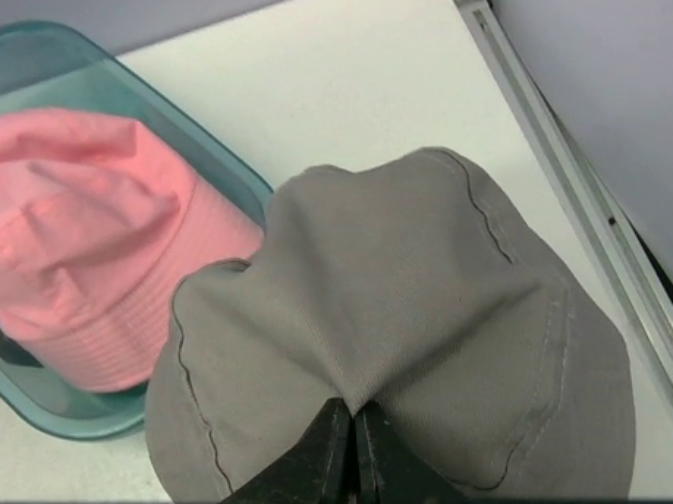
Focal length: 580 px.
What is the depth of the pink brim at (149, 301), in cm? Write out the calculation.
Real size ≈ 18.7 cm
Opposite edges: (65, 377), (245, 215)
Apparent size = √((245 - 65)² + (377 - 215)²) = 242 px
Depth = focal length · real size / apparent size = 580 · 18.7 / 242 = 44.8 cm
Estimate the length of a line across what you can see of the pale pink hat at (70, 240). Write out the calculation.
Real size ≈ 18.8 cm
Opposite edges: (0, 324), (157, 138)
Apparent size = √((157 - 0)² + (324 - 138)²) = 243 px
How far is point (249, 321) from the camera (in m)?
0.159
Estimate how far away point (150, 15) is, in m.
0.568
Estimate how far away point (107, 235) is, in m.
0.411
